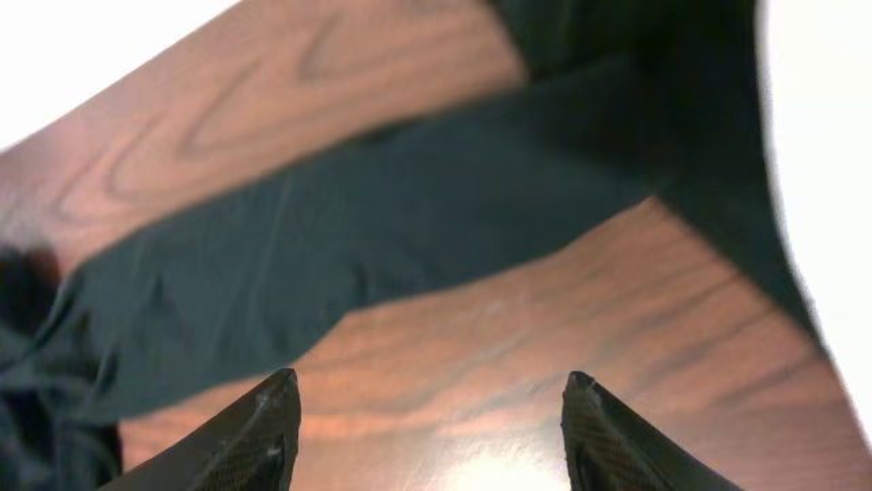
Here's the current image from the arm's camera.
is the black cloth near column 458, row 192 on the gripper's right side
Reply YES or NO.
YES
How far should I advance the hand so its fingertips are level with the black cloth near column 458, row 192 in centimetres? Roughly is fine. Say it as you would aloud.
Eighteen centimetres
